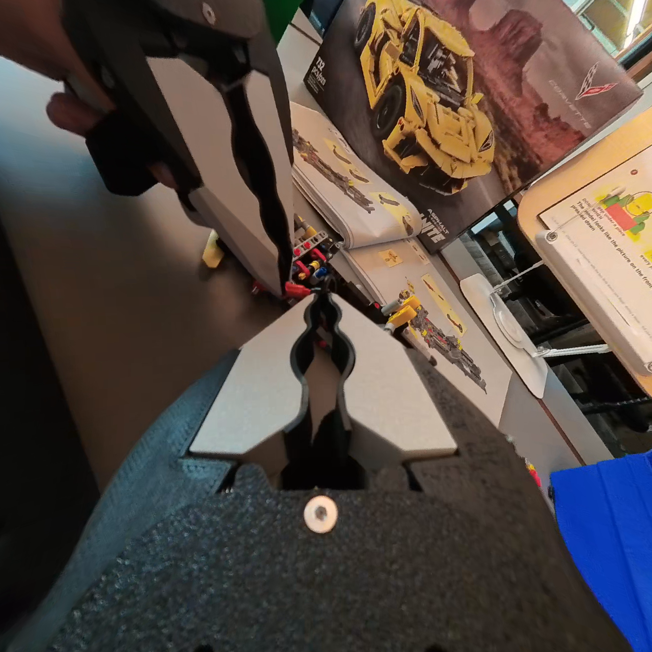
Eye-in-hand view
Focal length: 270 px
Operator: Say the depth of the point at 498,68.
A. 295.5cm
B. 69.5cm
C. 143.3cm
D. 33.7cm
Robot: D
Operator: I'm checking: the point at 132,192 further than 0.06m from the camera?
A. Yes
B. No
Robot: A
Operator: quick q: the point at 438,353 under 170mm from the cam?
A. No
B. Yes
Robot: A
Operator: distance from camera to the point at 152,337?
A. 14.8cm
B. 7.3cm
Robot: A
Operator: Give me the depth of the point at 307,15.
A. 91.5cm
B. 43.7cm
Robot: A
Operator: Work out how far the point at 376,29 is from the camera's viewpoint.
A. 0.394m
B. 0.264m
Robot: A
